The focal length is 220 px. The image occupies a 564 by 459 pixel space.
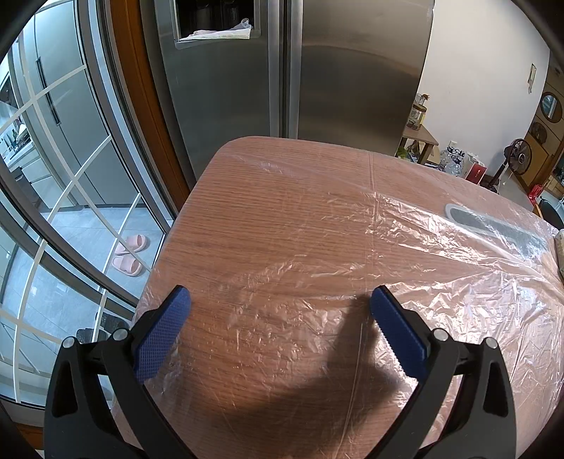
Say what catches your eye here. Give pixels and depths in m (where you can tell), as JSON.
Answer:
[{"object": "wooden table", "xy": [264, 198], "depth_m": 0.148}, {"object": "glass door", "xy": [53, 177]}, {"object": "steel fridge", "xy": [300, 71], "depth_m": 0.516}, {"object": "crinkled clear plastic sheet", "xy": [423, 282]}]

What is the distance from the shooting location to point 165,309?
8.0cm

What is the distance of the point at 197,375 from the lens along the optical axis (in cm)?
8.3

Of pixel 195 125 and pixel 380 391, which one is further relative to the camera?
pixel 195 125

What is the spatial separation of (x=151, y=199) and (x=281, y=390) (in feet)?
3.431

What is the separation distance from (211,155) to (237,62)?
40.1 cm

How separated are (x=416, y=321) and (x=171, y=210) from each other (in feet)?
3.881

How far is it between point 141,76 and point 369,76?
2.608 feet

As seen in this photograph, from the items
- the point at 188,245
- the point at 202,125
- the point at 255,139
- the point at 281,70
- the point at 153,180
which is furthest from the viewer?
the point at 153,180

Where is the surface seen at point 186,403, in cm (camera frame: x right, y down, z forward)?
(-4.6, 8.4, 7.4)

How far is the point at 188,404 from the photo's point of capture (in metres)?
0.074

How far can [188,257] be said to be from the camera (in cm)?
12.1

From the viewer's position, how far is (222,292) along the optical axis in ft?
0.360

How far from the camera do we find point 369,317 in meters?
0.101

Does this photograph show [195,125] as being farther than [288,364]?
Yes

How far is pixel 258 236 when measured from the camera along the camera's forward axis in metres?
0.130

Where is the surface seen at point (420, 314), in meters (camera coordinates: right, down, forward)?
(0.081, 0.048, 0.099)

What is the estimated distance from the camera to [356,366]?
0.284 feet
